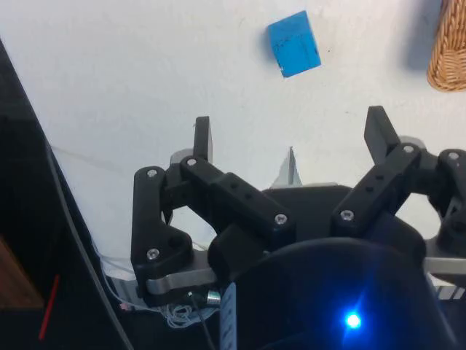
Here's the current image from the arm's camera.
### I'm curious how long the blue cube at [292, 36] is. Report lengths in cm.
6.8

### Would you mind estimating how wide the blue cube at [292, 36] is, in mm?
47

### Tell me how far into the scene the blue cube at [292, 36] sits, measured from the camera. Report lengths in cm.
51.5

